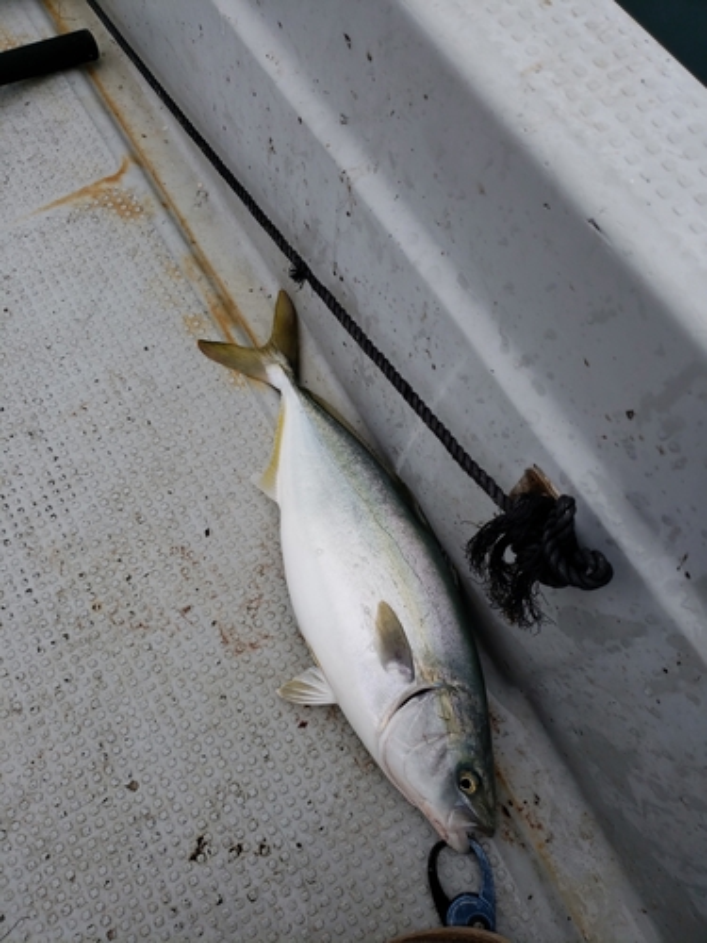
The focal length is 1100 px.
> Camera distance of the blue plastic object?
A: 1086 millimeters
B: 583 millimeters
C: 2025 millimeters
A: 1086 millimeters
> Camera distance of the surface at (689, 472)?
A: 590 millimeters
B: 266 millimeters
C: 396 millimeters
D: 878 millimeters
D: 878 millimeters
> Camera distance of the fish at (372, 602)?
A: 1141 millimeters
B: 2440 millimeters
A: 1141 millimeters
> Camera distance of the surface at (647, 446)?
A: 1977 millimeters
B: 903 millimeters
C: 413 millimeters
B: 903 millimeters
> Camera distance of the surface at (513, 397)?
A: 1003 millimeters
B: 1684 millimeters
A: 1003 millimeters
> Camera distance of the surface at (323, 372)?
A: 2516 millimeters
B: 1347 millimeters
C: 8775 millimeters
D: 4699 millimeters
B: 1347 millimeters
> distance the fish at (372, 602) and the blue plastic object at (466, 900)
A: 159 millimeters
B: 306 millimeters
C: 83 millimeters
D: 586 millimeters
B: 306 millimeters
